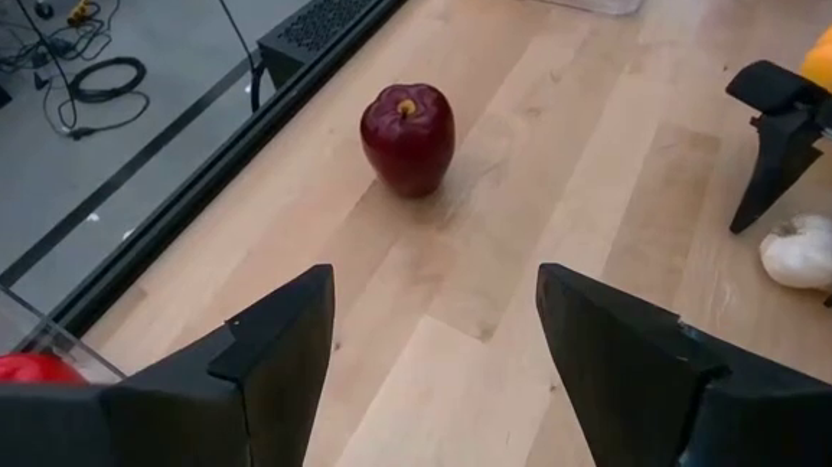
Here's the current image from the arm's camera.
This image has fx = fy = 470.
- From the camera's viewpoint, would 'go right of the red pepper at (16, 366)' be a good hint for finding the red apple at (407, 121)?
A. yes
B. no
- A
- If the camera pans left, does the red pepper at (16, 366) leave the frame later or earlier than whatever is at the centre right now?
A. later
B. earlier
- A
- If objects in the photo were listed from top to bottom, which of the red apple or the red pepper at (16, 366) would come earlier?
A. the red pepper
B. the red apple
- B
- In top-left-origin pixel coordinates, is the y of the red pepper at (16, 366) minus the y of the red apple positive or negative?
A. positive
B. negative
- A
